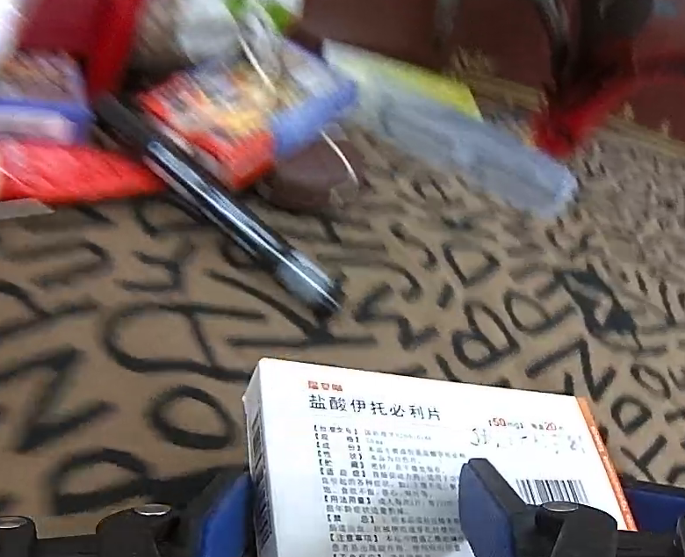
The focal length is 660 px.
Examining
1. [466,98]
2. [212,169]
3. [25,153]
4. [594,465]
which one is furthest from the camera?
[466,98]

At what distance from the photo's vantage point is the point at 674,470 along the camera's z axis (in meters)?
0.282

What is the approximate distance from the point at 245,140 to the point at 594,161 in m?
0.387

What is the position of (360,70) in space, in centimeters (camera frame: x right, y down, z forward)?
(1.2, -14.3, 43.7)

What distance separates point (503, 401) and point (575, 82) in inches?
12.59

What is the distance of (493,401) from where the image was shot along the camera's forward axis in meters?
0.198

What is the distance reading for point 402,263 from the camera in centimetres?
32.8

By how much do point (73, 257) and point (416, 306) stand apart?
0.155m

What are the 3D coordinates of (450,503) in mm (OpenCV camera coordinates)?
(27, 57, 158)

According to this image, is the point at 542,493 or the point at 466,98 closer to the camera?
the point at 542,493

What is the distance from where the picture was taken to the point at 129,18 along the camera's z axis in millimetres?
319

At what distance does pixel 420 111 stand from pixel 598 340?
18.7 cm

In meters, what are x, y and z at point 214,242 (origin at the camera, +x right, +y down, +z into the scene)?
(-0.056, -0.016, 0.287)

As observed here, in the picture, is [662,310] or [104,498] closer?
[104,498]

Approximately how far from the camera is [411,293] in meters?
0.312

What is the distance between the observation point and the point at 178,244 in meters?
0.276

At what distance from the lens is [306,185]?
0.312m

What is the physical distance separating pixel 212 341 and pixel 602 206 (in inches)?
14.29

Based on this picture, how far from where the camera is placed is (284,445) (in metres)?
0.154

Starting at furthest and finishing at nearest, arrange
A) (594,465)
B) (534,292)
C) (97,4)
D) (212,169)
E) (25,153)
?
1. (534,292)
2. (97,4)
3. (212,169)
4. (25,153)
5. (594,465)

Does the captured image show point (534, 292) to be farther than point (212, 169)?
Yes

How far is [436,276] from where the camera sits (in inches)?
12.96

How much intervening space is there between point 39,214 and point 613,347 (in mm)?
300
